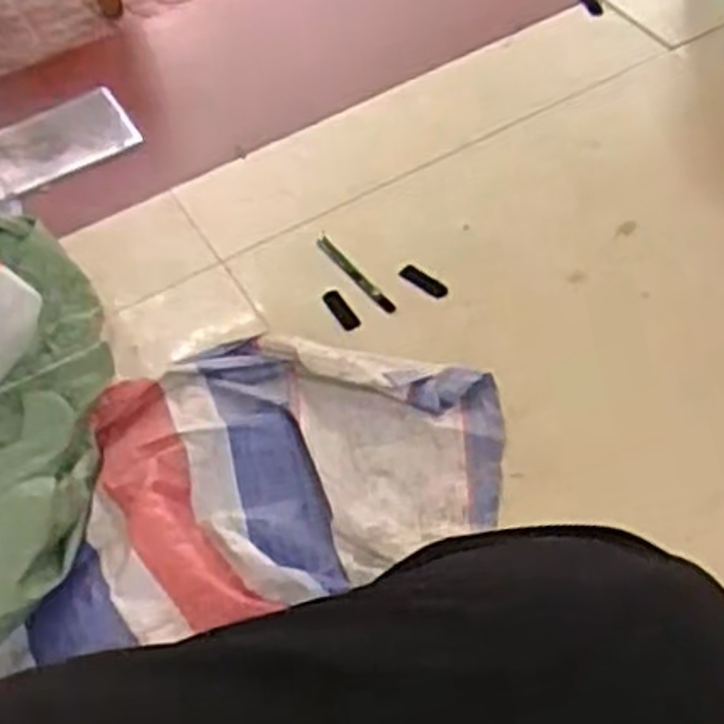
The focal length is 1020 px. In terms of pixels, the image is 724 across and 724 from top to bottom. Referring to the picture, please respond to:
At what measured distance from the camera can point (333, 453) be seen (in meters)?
0.863

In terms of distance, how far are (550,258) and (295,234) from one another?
260mm

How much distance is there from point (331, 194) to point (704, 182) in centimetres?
38.8

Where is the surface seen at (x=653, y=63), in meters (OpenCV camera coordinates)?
(0.344, -0.352, 1.181)

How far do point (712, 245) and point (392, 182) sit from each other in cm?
33.7

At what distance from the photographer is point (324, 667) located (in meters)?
0.308

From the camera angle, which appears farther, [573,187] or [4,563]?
[573,187]

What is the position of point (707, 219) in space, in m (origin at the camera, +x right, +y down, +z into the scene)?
(0.347, -0.143, 1.001)

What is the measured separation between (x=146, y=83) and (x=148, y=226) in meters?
0.239

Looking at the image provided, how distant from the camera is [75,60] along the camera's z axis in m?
1.269

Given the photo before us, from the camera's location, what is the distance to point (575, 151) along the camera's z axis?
3.615 feet

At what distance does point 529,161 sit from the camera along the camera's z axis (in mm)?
1090

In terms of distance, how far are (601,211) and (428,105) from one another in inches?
10.29

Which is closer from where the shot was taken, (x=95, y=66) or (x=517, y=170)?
(x=517, y=170)

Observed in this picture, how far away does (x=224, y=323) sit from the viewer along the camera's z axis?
3.284ft

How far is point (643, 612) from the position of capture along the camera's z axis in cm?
32.6

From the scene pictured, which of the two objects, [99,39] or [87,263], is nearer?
[87,263]

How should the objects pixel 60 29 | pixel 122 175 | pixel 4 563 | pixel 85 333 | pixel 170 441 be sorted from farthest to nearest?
pixel 60 29, pixel 122 175, pixel 85 333, pixel 170 441, pixel 4 563

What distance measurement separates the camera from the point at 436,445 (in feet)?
2.854

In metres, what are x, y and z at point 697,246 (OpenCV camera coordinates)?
(0.331, -0.114, 0.983)

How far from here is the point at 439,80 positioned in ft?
3.946

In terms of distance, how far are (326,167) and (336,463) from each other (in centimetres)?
38.0

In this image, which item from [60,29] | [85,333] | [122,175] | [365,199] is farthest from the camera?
[60,29]
